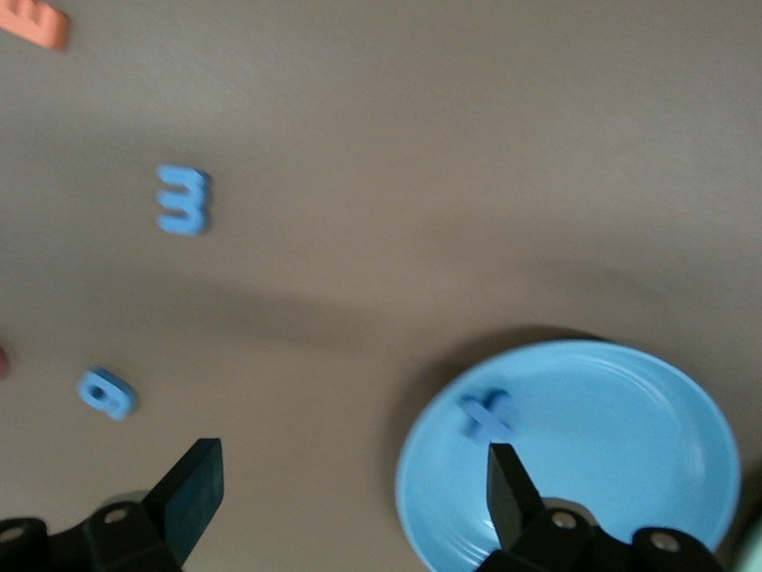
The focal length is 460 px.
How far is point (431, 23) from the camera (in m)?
0.234
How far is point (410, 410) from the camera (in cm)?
29.5
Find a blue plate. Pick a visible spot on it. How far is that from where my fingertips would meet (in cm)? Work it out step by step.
Where the fingertips would meet: at (355, 465), depth ≈ 16.4 cm
Blue plate: at (614, 434), depth ≈ 28.6 cm
Forward = object depth - fingertip depth = 28.6 - 16.4 = 12.2 cm
Right of the fingertips ≈ 15.4 cm
Down from the fingertips ≈ 2.7 cm
Straight-line distance = sqrt(forward^2 + right^2 + down^2) = sqrt(12.2^2 + 15.4^2 + 2.7^2) = 19.8 cm
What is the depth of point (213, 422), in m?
0.307
